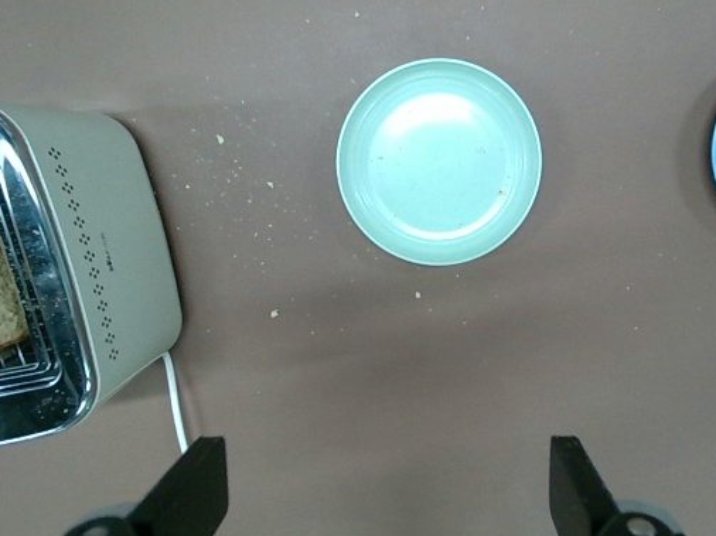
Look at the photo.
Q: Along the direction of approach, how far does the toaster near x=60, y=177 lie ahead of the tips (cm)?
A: 24.0 centimeters
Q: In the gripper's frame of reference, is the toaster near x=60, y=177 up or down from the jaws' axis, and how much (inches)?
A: 3.5 inches up
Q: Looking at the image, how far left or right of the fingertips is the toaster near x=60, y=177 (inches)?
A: 10.1 inches left
